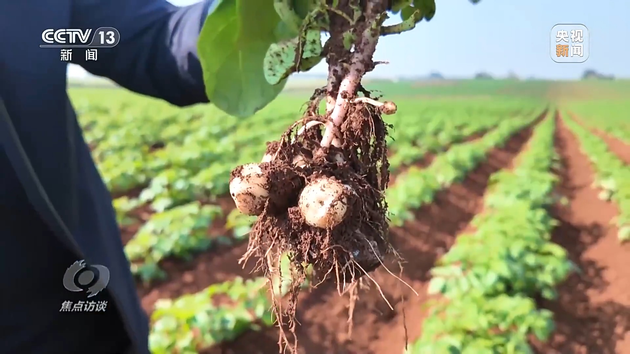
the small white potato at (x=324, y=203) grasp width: 0.05 meters
